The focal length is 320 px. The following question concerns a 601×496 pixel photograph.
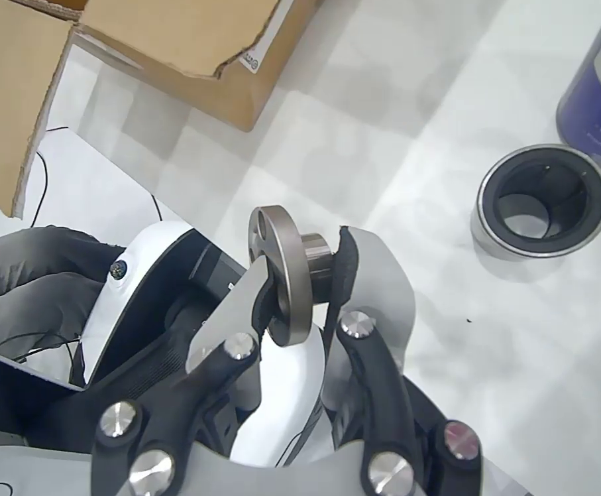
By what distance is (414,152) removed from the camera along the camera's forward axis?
23.6 cm

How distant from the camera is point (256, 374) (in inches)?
3.50

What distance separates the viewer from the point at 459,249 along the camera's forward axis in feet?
0.717

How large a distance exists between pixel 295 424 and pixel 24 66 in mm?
562

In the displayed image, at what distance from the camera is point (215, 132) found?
1.058ft

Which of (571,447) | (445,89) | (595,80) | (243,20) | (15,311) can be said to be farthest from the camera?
(15,311)

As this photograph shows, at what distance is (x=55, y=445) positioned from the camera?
1.739 ft

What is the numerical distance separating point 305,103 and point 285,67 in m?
0.043

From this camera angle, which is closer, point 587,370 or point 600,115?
point 600,115

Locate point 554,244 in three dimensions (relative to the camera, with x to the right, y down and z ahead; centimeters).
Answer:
(11.2, -0.1, 13.9)

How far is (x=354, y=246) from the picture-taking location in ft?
0.358

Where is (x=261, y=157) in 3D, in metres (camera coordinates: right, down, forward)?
(-0.038, -0.083, 0.296)

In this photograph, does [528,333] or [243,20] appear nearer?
[243,20]

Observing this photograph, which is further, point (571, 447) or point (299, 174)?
point (299, 174)

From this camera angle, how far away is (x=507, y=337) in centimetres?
20.2

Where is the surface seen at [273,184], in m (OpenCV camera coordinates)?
(-0.027, -0.056, 0.288)

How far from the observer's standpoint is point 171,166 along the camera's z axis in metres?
0.348

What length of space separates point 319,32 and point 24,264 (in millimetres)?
873

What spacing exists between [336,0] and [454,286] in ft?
0.840

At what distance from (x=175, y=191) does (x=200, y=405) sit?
30.9 centimetres

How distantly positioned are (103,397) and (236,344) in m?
0.723

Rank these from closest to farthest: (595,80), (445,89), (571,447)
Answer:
1. (595,80)
2. (571,447)
3. (445,89)

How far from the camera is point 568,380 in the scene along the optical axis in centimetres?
18.6
